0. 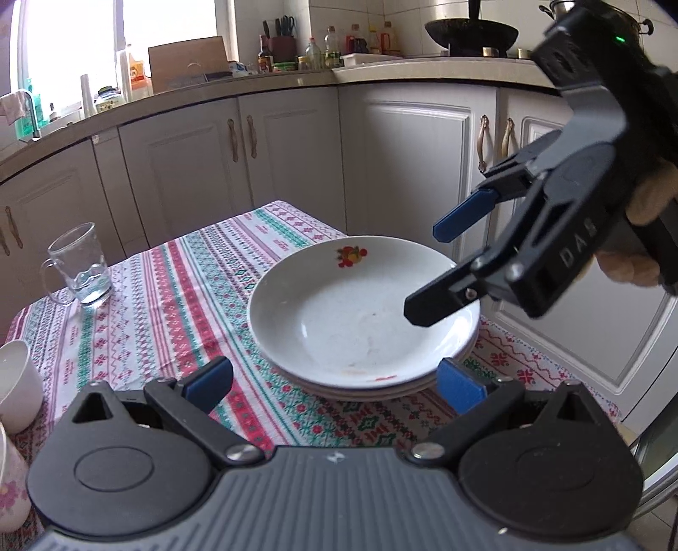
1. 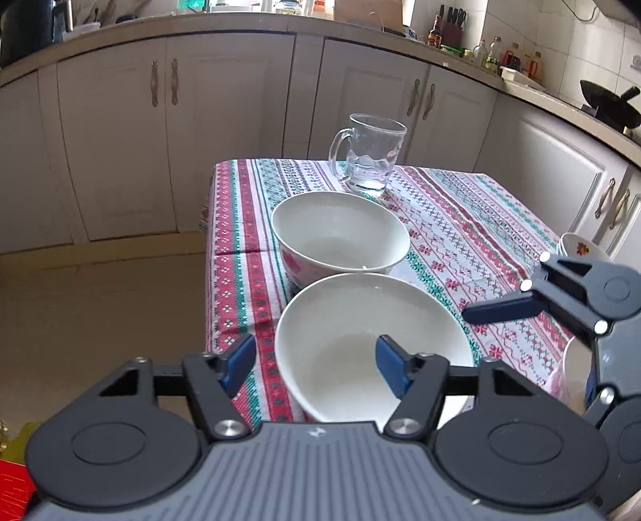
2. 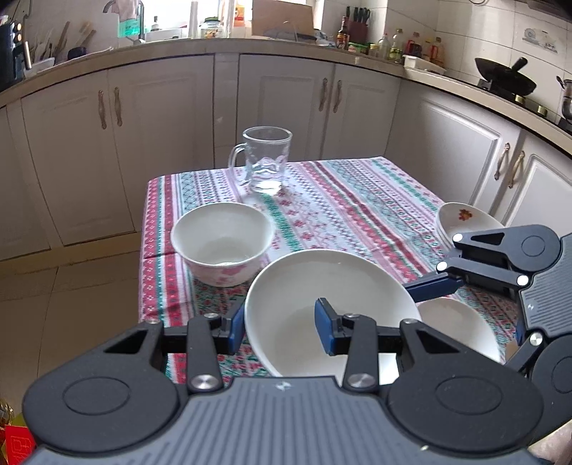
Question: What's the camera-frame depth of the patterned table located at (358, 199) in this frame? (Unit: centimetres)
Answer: 45.9 centimetres.

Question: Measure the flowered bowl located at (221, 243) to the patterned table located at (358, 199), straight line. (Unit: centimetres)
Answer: 26.1 centimetres.

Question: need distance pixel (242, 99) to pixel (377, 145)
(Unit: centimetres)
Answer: 69.6 centimetres.

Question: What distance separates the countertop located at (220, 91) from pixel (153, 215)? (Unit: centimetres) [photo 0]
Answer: 42.8 centimetres.

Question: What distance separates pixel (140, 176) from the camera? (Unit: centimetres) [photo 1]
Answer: 80.8 centimetres.

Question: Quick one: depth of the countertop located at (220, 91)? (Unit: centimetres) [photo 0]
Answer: 75.3 centimetres.

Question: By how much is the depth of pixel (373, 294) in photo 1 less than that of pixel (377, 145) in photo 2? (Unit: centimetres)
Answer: 100.5 centimetres.

